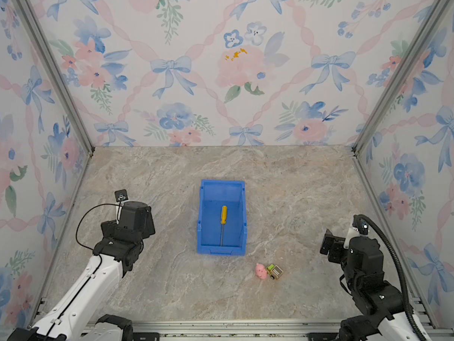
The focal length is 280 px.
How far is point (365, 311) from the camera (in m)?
0.575
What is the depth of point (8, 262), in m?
0.758
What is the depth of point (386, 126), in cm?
107.7
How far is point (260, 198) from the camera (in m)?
1.071
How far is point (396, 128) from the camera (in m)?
1.023
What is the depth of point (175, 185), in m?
1.105
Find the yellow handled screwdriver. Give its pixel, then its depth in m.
(224, 210), 1.010 m
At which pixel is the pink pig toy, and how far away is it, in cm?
(260, 271), 86.1 cm
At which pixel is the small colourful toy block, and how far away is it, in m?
(274, 272), 0.852 m
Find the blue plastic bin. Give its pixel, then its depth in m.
(213, 238), 0.952 m
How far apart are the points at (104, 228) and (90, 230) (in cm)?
25.8
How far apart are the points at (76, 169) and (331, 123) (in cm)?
107.9
